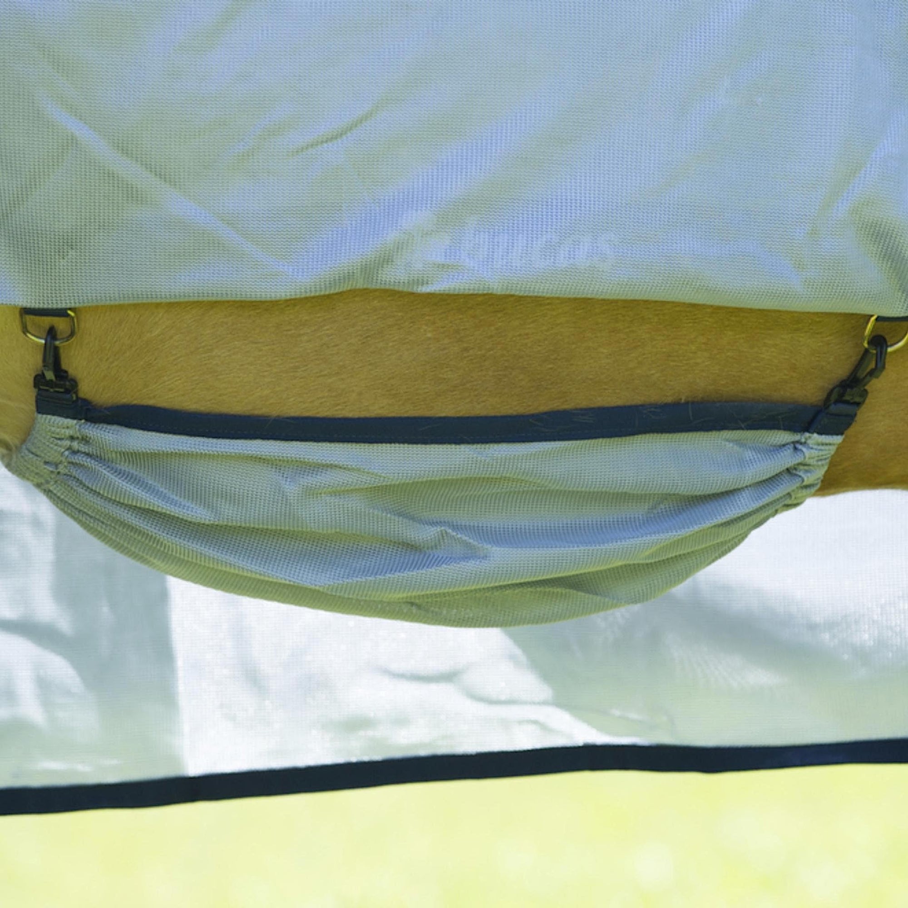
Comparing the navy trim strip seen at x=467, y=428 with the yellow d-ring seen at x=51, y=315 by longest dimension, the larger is the navy trim strip.
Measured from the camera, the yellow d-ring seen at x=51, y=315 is 104.4 cm away.
